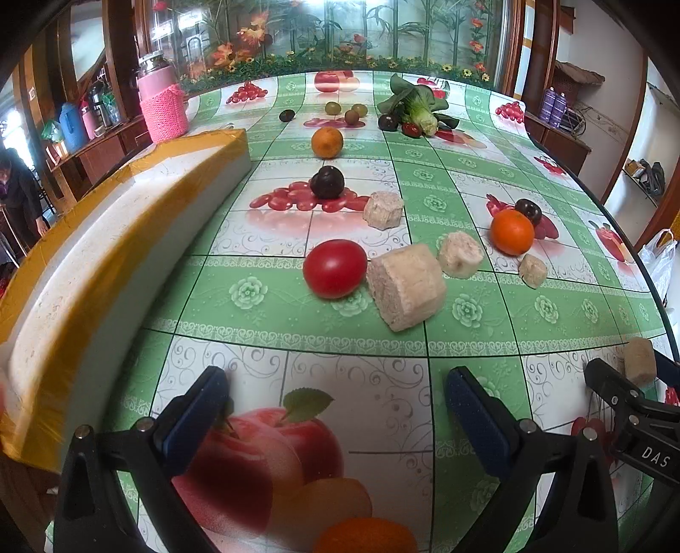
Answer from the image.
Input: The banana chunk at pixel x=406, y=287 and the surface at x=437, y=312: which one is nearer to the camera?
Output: the banana chunk at pixel x=406, y=287
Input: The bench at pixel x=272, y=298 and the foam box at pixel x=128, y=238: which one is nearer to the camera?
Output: the foam box
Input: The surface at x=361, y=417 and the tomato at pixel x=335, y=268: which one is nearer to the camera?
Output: the surface at x=361, y=417
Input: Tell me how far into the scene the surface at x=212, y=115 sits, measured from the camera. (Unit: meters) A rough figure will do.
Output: 0.41 meters
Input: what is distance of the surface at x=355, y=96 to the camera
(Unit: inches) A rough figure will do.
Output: 16 inches
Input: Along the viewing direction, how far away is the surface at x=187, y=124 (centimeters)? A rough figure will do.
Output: 35 centimeters
